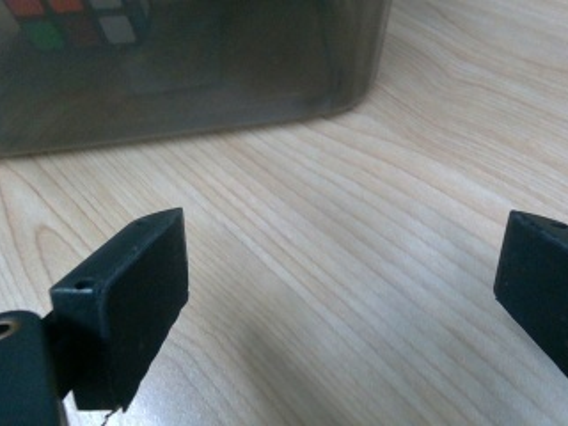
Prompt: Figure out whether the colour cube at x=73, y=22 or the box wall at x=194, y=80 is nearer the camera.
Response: The colour cube.

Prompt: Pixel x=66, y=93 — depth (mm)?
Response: 147mm.

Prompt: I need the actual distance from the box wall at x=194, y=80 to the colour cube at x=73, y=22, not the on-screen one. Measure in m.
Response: 0.041m.

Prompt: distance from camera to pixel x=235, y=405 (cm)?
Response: 11.1cm.

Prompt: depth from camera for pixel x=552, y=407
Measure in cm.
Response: 10.1cm.

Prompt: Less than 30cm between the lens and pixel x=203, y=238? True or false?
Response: True.

